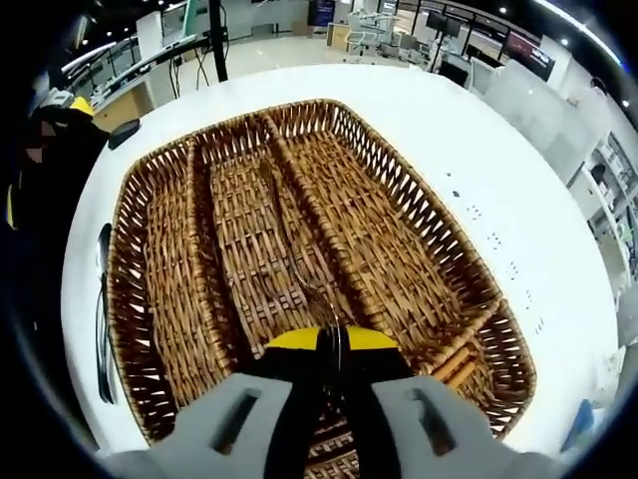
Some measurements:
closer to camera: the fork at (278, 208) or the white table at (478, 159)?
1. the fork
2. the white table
1.
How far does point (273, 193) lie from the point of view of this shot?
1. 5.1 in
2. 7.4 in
2.
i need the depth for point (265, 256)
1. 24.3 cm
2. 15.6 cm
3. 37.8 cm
2.
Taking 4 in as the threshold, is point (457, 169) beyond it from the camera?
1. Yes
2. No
1.
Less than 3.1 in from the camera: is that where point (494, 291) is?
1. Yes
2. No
2.
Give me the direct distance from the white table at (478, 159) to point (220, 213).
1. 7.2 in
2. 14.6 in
2.
